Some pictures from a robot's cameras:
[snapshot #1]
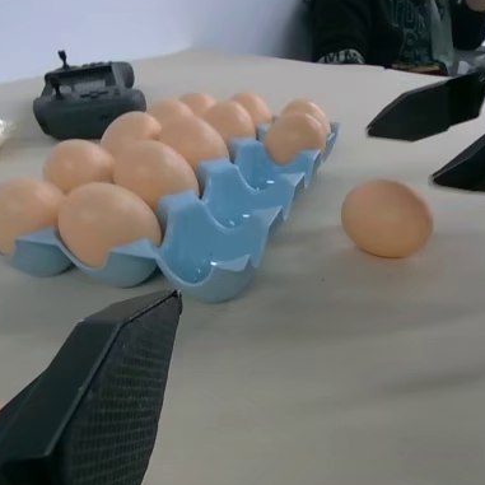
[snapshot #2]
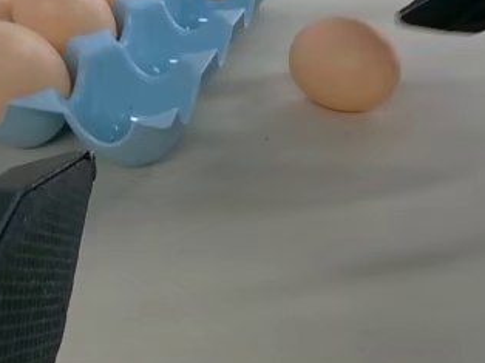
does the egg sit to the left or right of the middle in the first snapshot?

Right

